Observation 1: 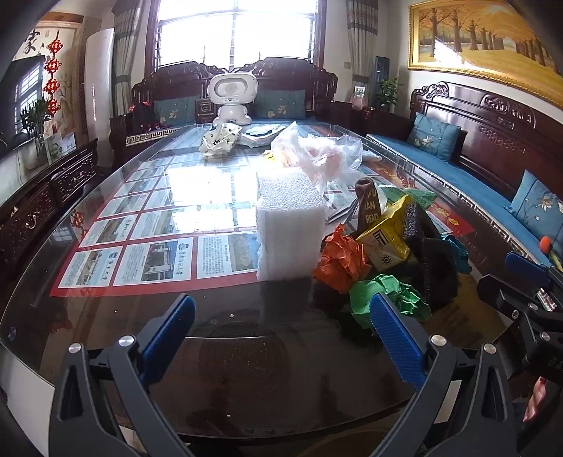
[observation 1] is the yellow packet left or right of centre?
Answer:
right
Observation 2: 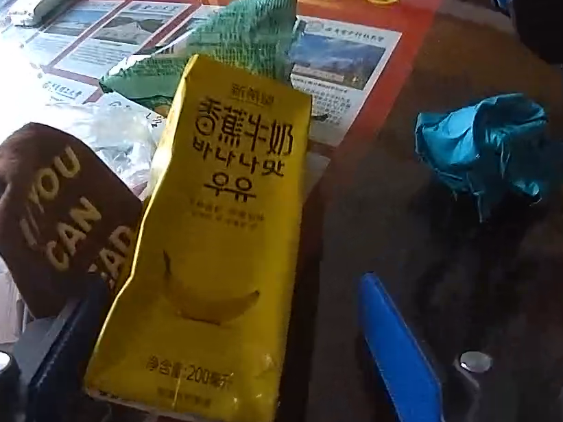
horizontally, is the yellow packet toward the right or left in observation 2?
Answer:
left
